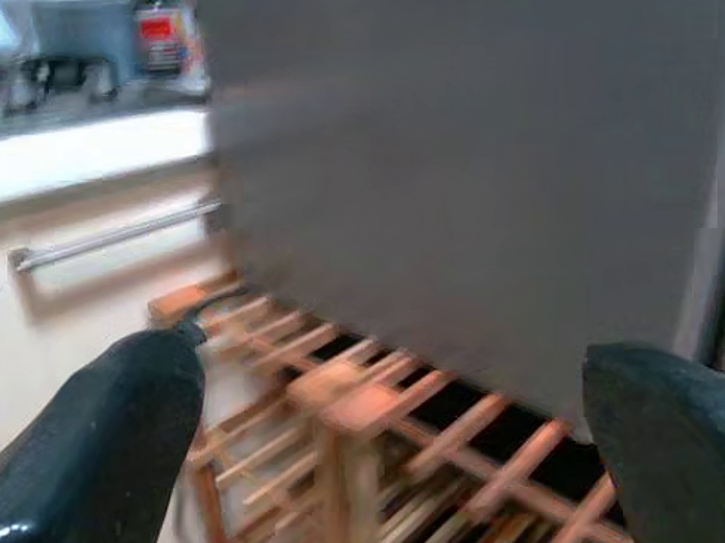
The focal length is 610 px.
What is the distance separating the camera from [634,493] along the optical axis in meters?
0.09

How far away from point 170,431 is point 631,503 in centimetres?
6.6

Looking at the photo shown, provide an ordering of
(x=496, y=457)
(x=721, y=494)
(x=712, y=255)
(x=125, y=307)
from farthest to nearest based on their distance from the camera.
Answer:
(x=125, y=307), (x=496, y=457), (x=712, y=255), (x=721, y=494)

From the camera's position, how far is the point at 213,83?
0.49 meters

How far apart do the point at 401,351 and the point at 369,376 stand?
0.03m

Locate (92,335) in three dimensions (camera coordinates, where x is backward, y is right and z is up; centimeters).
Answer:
(-54.4, -24.7, -5.9)

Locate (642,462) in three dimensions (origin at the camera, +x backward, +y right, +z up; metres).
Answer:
(-0.084, 0.039, -0.027)

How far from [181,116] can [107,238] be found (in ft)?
0.43

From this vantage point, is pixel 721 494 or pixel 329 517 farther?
pixel 329 517

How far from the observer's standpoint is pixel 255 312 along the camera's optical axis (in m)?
0.58

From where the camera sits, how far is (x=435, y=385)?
0.43 meters

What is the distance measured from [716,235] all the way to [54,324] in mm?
490

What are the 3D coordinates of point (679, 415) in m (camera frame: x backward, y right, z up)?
(-0.075, 0.039, -0.018)

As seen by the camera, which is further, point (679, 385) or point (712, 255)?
point (712, 255)

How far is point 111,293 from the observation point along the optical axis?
549 mm

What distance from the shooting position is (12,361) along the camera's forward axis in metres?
0.49

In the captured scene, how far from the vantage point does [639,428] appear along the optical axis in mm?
85

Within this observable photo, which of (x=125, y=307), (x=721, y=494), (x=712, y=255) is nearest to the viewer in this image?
(x=721, y=494)

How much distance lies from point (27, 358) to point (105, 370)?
498 mm

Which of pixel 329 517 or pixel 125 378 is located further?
pixel 329 517

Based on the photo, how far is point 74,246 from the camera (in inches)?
19.89

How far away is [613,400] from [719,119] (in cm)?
22.7

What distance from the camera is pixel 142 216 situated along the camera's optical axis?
55.9cm
